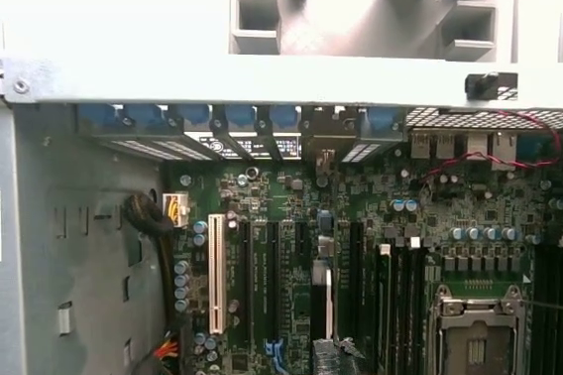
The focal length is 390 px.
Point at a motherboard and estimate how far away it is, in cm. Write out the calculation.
Pixel: (437, 281)
Edges: (174, 261), (534, 278)
Span in pixels = √((534 − 174)² + (278 − 261)²) = 360 px
Actual span ≈ 27.4 cm
Depth = focal length × actual span / span in pixels = 390 × 27.4 / 360 = 29.7 cm
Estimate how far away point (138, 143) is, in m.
0.20
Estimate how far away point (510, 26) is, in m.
0.31
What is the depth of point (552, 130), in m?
0.26
